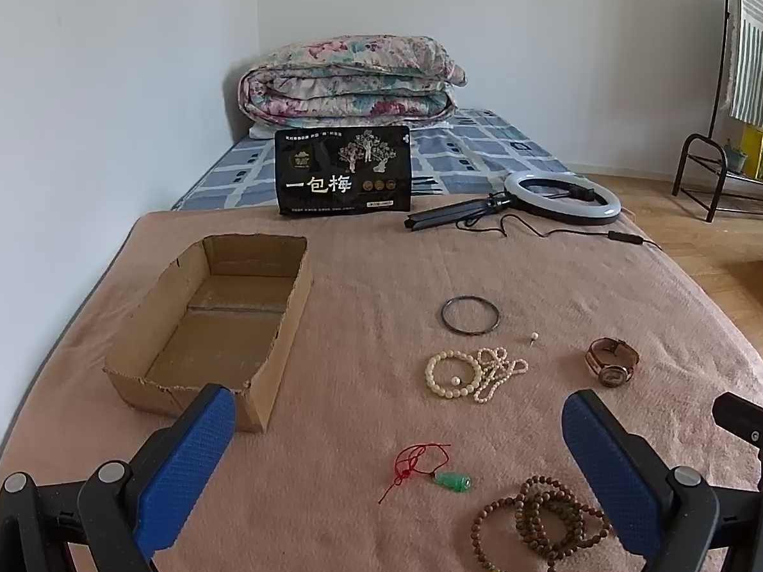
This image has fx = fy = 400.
Would it be wrong to deny that the brown watch is to the left of the green pendant, from the camera's perspective?
No

Suppose the left side of the image were blacked out. Would the brown watch be hidden?
No

With the black snack bag @ [343, 170] in the right hand and the brown watch in the left, each pinched across its width, which hand has the larger gap between its fingers, right arm or left arm?
Right arm

